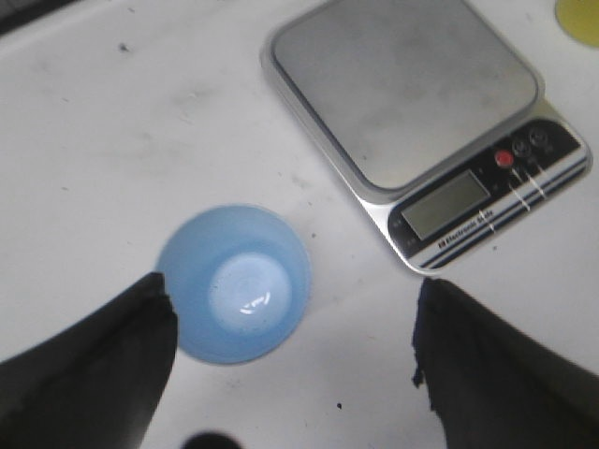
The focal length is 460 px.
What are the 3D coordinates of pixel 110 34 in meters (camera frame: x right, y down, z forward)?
(-0.145, -0.130, 0.355)

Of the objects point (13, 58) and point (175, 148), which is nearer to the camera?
point (175, 148)

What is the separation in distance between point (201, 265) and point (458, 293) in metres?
0.215

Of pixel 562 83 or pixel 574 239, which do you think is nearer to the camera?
pixel 574 239

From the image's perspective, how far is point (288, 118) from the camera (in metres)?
0.332

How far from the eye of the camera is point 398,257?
300mm

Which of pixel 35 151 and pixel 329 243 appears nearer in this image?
pixel 329 243

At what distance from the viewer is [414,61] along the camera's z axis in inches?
11.87

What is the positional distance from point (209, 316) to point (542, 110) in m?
0.258

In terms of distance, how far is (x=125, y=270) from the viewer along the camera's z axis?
300 mm

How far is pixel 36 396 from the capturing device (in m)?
0.063

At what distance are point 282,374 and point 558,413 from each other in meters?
0.233

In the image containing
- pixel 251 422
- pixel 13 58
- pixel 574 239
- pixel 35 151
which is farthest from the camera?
pixel 13 58

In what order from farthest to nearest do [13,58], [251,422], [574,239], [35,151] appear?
[13,58] → [35,151] → [574,239] → [251,422]

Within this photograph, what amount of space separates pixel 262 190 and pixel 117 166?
0.338 feet

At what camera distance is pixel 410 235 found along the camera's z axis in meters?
0.282

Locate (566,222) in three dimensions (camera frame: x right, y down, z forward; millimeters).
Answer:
(176, 12, 306)

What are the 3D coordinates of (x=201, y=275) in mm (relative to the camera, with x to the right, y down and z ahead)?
(-63, 46, 292)

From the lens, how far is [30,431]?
0.201 ft

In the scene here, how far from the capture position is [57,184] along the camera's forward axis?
0.318 metres

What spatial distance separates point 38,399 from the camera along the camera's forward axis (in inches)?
2.47

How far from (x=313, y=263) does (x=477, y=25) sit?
19.5 centimetres

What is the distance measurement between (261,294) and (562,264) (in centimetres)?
19.4
